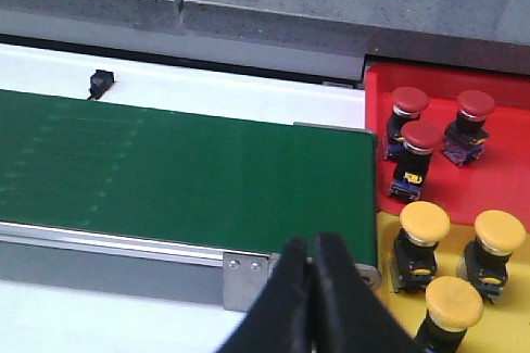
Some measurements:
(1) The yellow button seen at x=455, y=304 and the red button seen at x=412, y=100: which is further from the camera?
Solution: the red button
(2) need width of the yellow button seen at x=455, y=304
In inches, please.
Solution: around 1.4 inches
